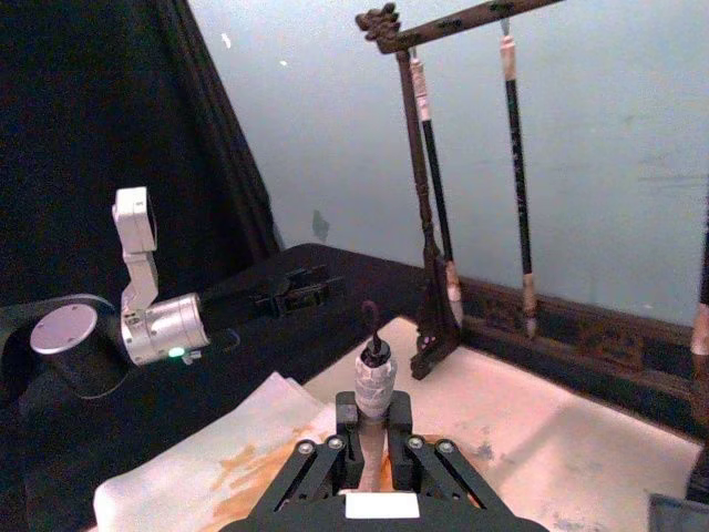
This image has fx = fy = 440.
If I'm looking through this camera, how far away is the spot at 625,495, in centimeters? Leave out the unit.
31.1
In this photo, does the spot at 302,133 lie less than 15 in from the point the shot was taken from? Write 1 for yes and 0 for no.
0
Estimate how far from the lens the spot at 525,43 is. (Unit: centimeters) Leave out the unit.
45.0
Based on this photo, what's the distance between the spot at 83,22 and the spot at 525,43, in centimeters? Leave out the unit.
81.1
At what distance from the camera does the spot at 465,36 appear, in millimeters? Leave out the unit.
496
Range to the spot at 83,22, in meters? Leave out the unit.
0.815
